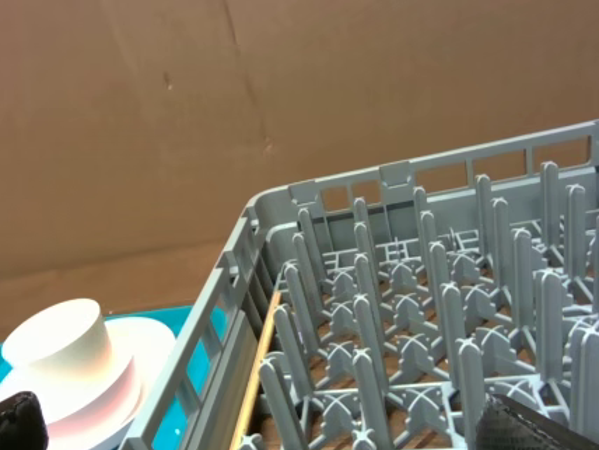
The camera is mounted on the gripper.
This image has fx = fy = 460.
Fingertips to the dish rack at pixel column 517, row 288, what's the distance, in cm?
about 29.2 cm
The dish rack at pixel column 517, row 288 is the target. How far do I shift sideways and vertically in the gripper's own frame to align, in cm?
right 18.2 cm, then down 8.7 cm
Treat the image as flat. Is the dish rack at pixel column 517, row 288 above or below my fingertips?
above
